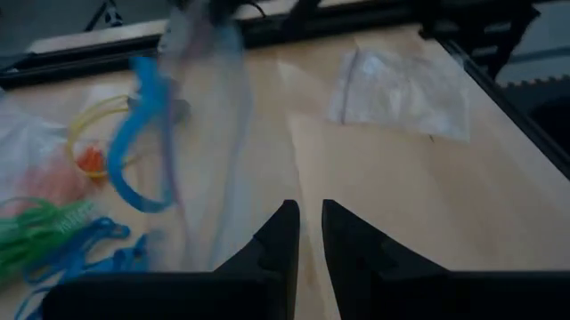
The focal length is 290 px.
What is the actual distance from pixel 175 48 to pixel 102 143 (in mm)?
215

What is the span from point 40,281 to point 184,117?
22.7cm

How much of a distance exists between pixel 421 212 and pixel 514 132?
6.08 inches

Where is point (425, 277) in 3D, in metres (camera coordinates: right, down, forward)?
(0.021, 0.017, 0.043)

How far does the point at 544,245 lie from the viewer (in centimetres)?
23.1

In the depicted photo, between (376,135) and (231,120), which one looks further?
(231,120)

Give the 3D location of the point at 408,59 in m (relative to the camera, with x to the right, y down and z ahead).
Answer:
(0.175, -0.150, 0.414)

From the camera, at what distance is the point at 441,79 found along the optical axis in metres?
0.376

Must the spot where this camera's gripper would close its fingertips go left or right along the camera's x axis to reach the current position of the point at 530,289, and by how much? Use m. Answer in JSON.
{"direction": "right", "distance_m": 0.020}

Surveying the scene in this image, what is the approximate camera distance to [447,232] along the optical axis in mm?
246

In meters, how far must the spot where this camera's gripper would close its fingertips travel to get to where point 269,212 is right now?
0.173

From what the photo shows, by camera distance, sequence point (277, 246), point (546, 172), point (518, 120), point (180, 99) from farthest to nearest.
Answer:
point (180, 99), point (518, 120), point (546, 172), point (277, 246)

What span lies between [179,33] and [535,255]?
0.554m

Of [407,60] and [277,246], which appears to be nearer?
[277,246]

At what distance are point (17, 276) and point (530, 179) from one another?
18.89 inches

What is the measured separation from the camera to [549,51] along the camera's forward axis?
5.214 ft

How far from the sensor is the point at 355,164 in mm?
304

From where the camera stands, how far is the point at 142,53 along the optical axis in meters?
0.479

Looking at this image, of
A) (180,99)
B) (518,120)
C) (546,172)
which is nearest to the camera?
(546,172)

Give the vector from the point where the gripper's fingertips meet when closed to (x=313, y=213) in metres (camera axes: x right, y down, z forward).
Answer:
(0.014, 0.030, 0.163)

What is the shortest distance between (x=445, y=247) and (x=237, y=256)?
231mm

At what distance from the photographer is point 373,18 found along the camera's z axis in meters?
0.473

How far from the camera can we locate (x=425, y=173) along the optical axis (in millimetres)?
287

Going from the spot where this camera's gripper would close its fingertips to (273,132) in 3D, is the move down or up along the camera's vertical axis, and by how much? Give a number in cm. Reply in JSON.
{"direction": "up", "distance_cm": 5.5}

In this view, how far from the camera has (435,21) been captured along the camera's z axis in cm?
46.4

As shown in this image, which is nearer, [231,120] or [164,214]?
[164,214]

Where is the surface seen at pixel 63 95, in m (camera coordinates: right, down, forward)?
(-0.356, -0.107, 0.454)
